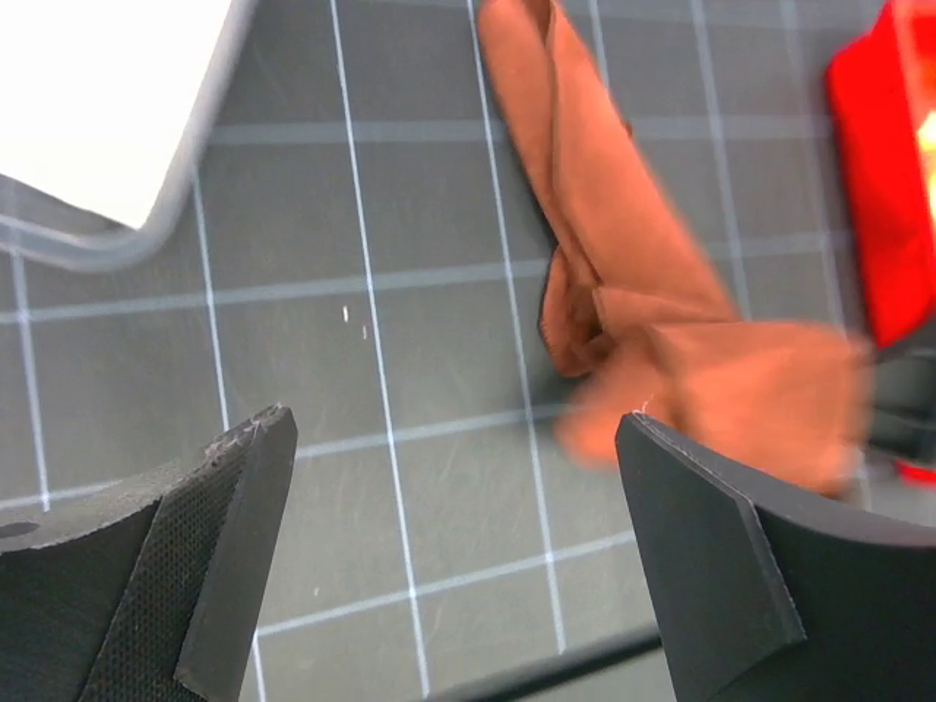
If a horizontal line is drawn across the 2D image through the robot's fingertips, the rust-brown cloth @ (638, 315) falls above it.
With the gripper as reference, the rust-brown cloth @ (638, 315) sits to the right.
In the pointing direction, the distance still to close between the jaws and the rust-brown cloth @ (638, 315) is 0.203 m.
